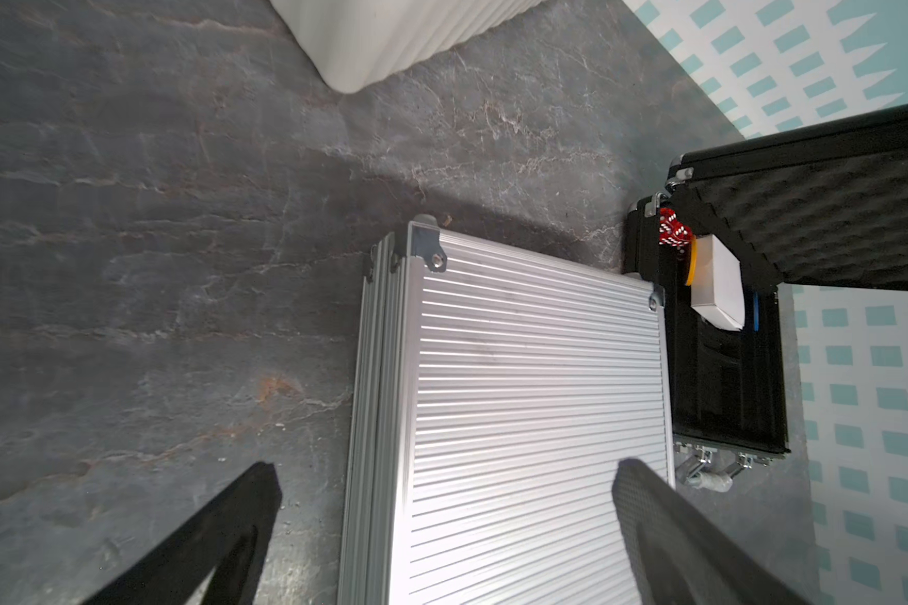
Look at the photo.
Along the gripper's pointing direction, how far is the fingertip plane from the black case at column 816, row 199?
~22.7 cm
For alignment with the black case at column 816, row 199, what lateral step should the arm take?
31.2 cm right
